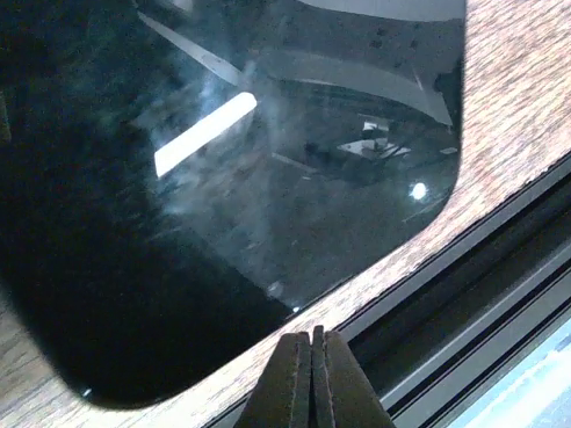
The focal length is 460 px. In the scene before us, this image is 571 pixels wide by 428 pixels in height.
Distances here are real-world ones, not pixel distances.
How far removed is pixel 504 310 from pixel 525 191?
44 millimetres

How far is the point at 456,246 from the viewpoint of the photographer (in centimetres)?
14.7

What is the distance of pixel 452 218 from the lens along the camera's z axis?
0.404 ft

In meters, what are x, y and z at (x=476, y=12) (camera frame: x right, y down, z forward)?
(0.040, -0.042, 0.091)

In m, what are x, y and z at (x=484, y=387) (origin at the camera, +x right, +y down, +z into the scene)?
(0.084, 0.074, 0.190)

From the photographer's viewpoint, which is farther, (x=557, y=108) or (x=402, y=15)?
(x=557, y=108)

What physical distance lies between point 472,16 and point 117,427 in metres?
0.115

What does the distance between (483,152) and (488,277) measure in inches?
2.47

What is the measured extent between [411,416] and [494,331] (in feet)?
0.148

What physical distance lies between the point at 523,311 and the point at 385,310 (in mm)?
71

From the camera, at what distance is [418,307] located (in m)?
0.154

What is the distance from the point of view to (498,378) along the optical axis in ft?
0.634

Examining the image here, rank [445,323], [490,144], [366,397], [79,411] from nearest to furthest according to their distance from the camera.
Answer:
[366,397] < [79,411] < [490,144] < [445,323]

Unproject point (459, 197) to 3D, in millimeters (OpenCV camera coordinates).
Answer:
(47, -4, 120)

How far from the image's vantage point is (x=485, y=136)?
113 mm

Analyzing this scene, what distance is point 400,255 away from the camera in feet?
0.391

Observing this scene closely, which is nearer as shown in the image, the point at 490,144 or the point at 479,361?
the point at 490,144

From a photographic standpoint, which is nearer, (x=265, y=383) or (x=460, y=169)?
(x=265, y=383)

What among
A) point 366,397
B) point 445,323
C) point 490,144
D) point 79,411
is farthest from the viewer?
point 445,323

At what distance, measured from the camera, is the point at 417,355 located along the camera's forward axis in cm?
15.2

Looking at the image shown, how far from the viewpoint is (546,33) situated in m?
0.105

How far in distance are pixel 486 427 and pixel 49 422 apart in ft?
0.652

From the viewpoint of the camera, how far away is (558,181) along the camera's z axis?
0.164 metres
